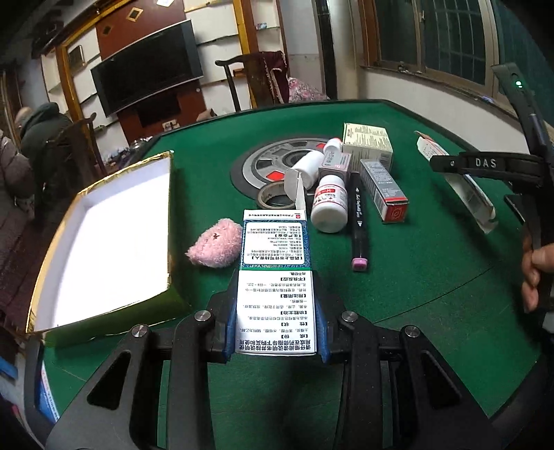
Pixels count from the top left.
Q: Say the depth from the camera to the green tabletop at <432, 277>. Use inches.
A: Maybe 5.8in.
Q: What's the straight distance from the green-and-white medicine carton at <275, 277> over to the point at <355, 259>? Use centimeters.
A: It's about 9.5cm.
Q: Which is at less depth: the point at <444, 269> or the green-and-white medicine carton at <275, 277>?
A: Closer: the green-and-white medicine carton at <275, 277>
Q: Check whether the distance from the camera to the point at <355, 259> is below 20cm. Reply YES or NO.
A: YES
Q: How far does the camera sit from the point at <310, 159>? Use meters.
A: 0.245m from the camera.
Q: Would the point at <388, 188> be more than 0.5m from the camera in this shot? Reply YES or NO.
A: NO
